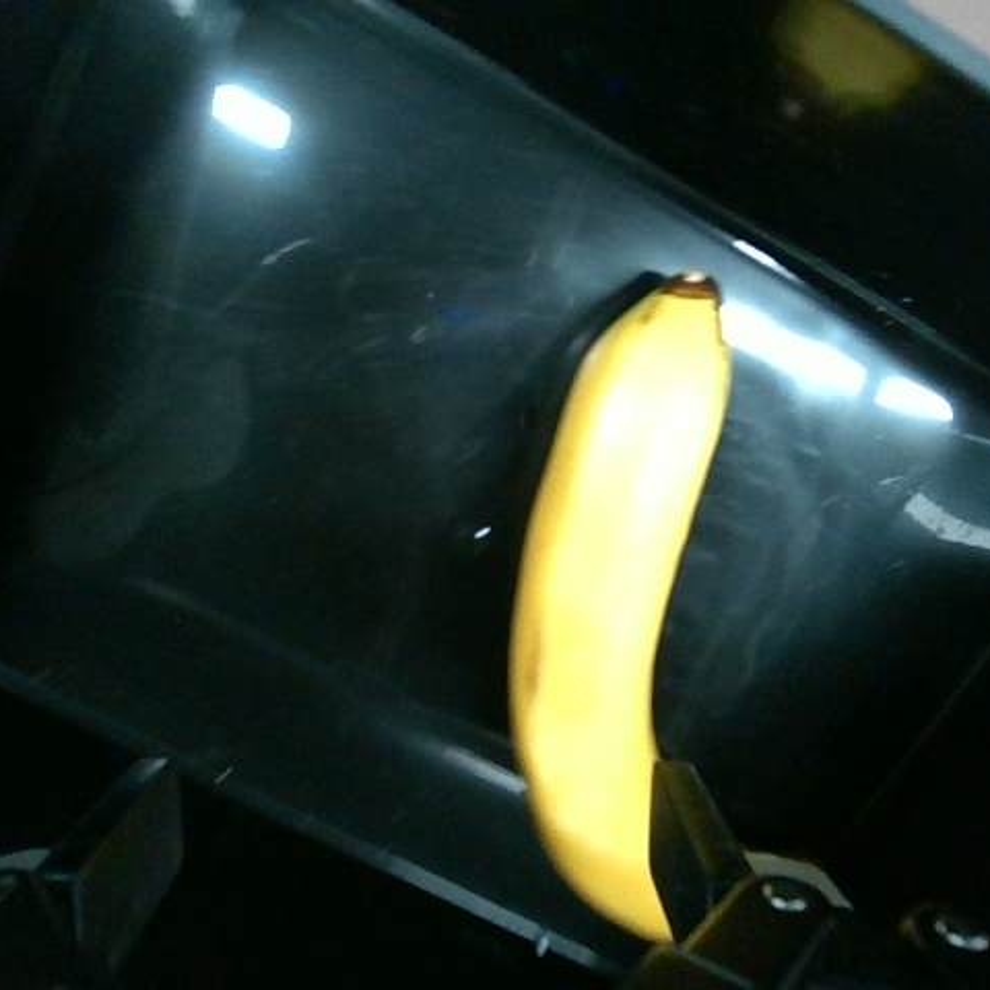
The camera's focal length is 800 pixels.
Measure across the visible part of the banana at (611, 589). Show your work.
Physical size ≈ 15.8 cm
Opposite edges: (579, 894), (642, 299)
Size in the image = √((642 − 579)² + (894 − 299)²) = 598 px
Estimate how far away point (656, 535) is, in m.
0.186
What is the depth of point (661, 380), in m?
0.179
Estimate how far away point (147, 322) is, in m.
0.215
